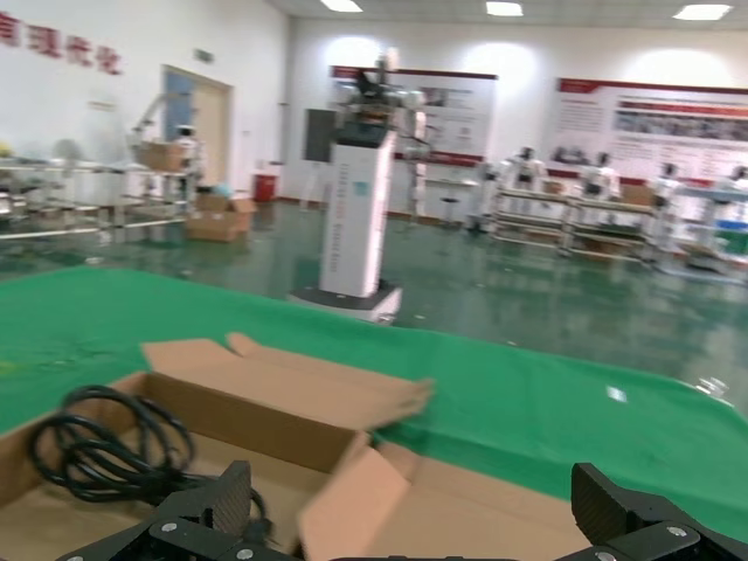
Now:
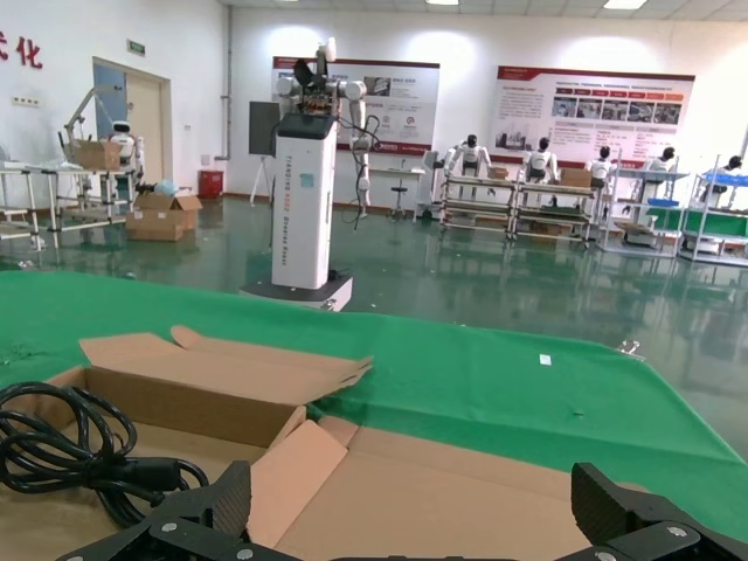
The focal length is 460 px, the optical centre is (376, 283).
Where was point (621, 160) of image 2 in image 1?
[686, 178]
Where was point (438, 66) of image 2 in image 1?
[496, 77]
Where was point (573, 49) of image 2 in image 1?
[639, 62]
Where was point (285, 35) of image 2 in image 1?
[345, 45]
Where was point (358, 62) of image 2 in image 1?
[415, 72]
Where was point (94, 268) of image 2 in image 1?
[152, 264]
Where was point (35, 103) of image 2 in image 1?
[109, 107]
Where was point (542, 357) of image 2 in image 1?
[611, 390]
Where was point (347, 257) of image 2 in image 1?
[395, 266]
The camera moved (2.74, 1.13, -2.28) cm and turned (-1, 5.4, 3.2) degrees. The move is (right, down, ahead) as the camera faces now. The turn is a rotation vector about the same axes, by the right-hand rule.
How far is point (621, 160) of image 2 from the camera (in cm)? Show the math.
Same point in image 1: (686, 178)
Lens distortion: small
Corrected for the turn = (686, 178) rotated by (1, -5.4, -3.2) degrees = (622, 160)
Shift in x = 622 - 621 = 1 px, too small to triangulate
Estimated depth: about 617.9 cm
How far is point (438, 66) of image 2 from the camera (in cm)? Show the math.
Same point in image 1: (496, 77)
Lens distortion: small
Corrected for the turn = (496, 77) rotated by (1, -5.4, -3.2) degrees = (440, 66)
Shift in x = 440 - 438 = 2 px, too small to triangulate
Estimated depth: about 630.3 cm
